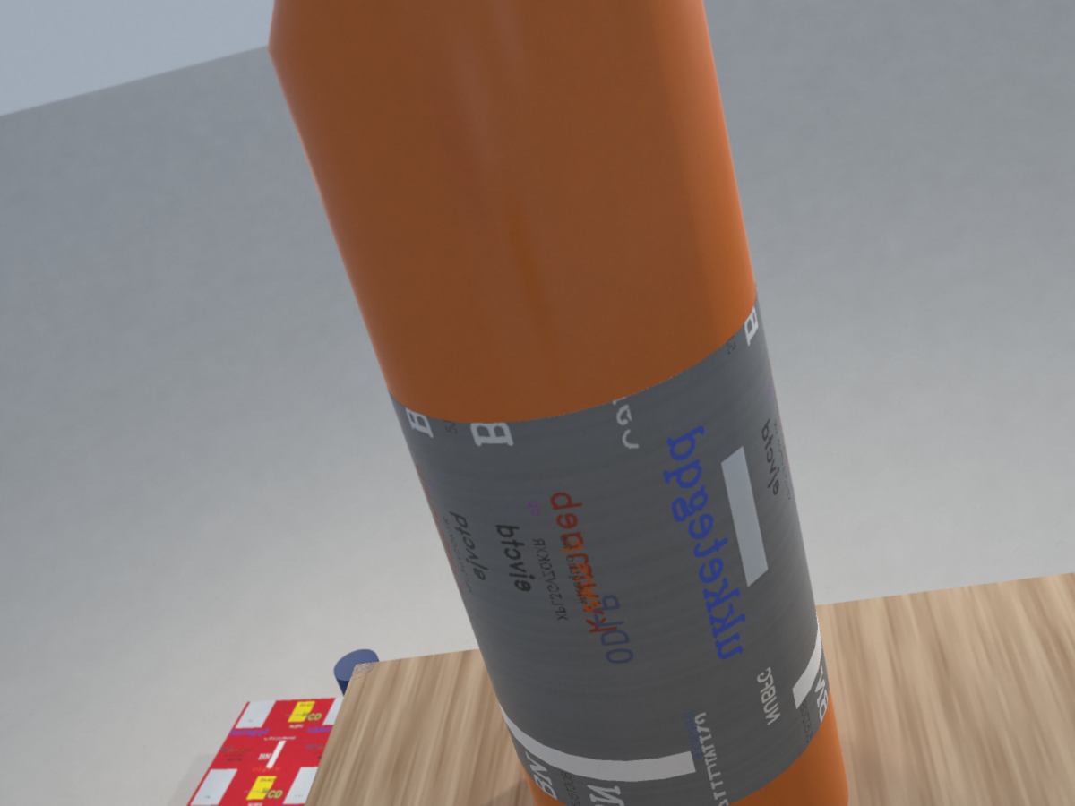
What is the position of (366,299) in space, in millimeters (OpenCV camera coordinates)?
(-36, -22, 246)

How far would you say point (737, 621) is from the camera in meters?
0.267

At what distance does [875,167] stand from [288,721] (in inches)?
48.24

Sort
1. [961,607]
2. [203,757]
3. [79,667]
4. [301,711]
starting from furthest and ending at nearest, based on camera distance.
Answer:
1. [79,667]
2. [203,757]
3. [301,711]
4. [961,607]

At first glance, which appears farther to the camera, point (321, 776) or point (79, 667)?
point (79, 667)

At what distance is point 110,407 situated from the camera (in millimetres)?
1646

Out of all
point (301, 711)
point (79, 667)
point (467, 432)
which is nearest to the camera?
point (467, 432)

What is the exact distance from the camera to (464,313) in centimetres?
22.8

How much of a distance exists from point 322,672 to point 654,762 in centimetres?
75.3

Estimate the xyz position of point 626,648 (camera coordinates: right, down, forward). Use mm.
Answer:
(20, 55, 262)

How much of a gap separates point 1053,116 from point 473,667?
157.9 cm

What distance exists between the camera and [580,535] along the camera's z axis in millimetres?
248

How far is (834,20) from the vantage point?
257.5 cm

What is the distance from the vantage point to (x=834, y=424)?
3.683 feet

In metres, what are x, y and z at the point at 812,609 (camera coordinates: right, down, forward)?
(0.070, 0.052, 0.297)

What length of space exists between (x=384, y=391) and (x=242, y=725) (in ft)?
2.115

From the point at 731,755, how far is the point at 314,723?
61.7 centimetres

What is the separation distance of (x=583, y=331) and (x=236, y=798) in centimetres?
66.7

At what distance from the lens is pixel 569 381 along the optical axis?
232mm

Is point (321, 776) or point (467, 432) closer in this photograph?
point (467, 432)

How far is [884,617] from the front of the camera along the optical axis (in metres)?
0.389

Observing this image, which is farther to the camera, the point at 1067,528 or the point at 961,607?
the point at 1067,528

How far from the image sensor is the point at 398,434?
134.1 cm
